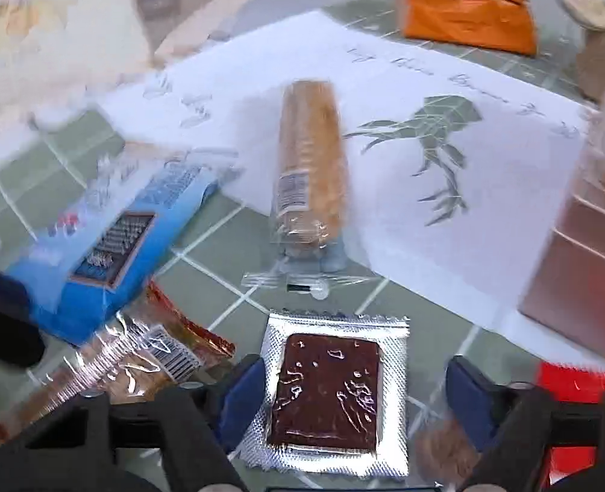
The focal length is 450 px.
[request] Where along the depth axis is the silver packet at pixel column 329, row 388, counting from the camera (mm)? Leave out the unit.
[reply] 167
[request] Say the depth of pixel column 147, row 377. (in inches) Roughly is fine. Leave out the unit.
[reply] 6
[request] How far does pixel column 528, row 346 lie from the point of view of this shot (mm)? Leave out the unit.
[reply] 175
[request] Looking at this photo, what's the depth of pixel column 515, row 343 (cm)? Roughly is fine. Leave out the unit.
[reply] 18
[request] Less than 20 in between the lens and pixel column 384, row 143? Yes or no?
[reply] yes
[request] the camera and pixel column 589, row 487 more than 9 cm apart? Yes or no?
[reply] no
